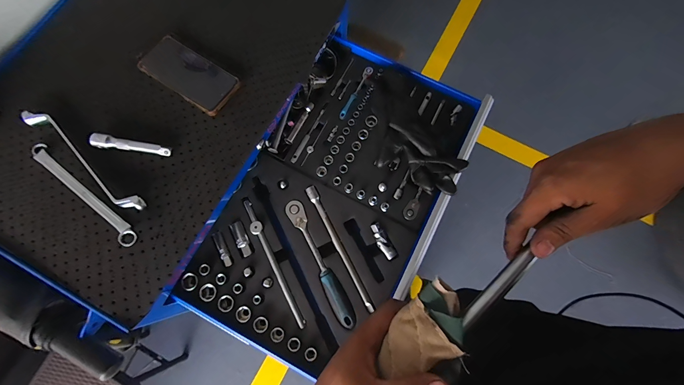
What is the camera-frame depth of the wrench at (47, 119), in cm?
46.2
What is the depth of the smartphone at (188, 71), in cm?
51.0
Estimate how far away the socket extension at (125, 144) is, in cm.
47.1
